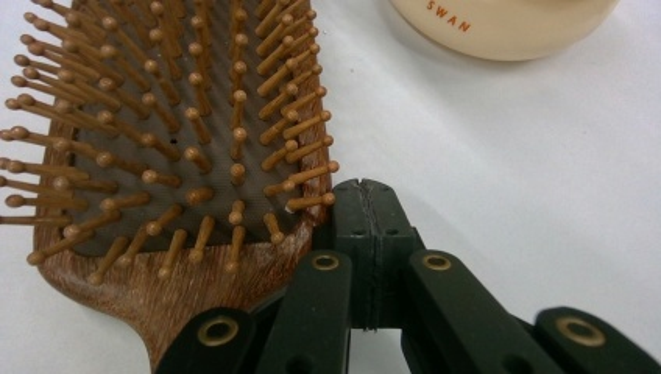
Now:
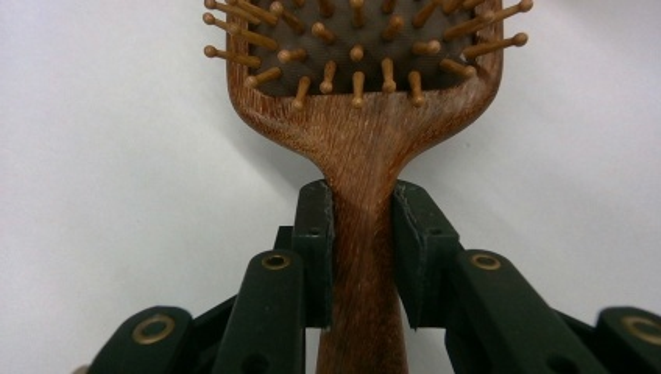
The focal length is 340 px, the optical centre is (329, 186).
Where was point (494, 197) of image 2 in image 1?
hidden
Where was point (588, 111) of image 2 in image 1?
[465, 226]
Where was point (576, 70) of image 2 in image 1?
[455, 176]
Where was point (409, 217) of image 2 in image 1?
on the gripper
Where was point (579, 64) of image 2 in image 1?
[459, 169]
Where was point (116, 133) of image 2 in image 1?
out of view
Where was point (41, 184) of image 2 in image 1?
out of view
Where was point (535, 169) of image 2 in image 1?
hidden
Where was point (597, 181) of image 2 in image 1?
hidden
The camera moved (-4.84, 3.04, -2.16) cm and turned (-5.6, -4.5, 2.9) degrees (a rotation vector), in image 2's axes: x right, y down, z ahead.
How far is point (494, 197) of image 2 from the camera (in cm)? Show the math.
In image 1: hidden, so can't triangulate
Estimated depth ~ 12.7 cm
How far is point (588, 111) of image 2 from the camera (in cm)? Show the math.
In image 1: (465, 226)
Lens distortion: small
Corrected for the turn = (465, 226) rotated by (5.6, 4.5, -2.9) degrees = (497, 186)
Parallax in x = 497 - 588 = -91 px
Pixels from centre = 497 - 329 = 168 px
Depth = (focal length * move right - pixels from centre * move ahead) / parallax = (340 * (-4.84) - 168 * (-2.16)) / (-91) = (-1645.6 - (-362.88)) / (-91) = -1282.72 / (-91) = 14.1 cm
